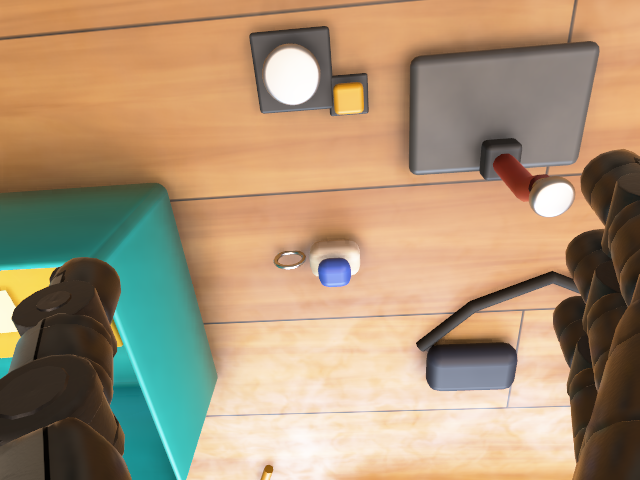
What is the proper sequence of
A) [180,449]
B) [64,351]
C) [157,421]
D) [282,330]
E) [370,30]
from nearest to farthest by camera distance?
[64,351] → [370,30] → [157,421] → [180,449] → [282,330]

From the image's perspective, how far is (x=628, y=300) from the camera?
0.260 ft

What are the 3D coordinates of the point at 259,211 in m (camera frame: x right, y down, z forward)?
(-0.054, -0.025, 0.403)

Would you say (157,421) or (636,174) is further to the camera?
(157,421)

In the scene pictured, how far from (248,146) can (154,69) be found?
0.296 feet

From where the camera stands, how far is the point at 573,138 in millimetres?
339

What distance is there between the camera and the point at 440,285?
0.434 m

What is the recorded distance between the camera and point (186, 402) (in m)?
0.407

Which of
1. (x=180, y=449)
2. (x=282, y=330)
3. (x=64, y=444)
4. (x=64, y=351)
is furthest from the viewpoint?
(x=282, y=330)

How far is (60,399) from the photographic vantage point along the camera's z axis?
0.084 m

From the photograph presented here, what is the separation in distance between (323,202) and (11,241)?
233mm

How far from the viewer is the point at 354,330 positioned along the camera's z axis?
0.466 m

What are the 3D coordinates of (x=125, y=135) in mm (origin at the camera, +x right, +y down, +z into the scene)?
(-160, -86, 373)

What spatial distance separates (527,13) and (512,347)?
0.301 m

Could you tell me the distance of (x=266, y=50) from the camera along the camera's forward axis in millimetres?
328

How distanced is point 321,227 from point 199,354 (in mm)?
177

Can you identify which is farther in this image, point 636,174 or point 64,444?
point 636,174

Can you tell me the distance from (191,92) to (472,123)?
21.6 cm

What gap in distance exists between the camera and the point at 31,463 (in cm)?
7.1

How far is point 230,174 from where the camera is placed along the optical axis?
38.6 cm

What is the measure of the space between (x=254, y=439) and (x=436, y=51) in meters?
0.475

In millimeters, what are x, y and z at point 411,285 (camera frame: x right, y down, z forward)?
(88, 44, 436)

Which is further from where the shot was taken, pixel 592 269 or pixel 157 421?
pixel 157 421
